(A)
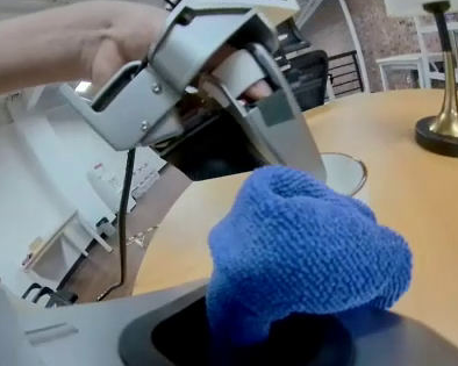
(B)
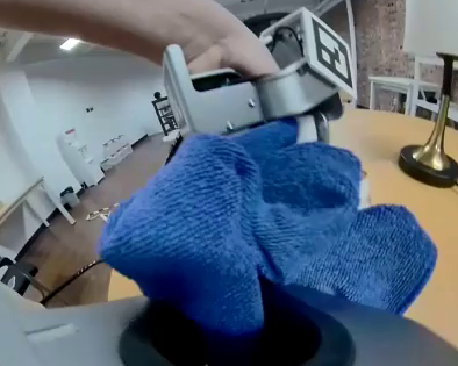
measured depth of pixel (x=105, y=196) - 240.4 cm.
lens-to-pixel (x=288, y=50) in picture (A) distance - 60.9 cm.
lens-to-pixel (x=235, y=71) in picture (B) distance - 11.0 cm.
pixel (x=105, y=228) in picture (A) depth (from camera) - 284.4 cm.
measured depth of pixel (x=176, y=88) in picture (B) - 9.7 cm.
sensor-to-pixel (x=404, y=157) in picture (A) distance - 19.5 cm.
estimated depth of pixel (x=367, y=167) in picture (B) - 27.3 cm.
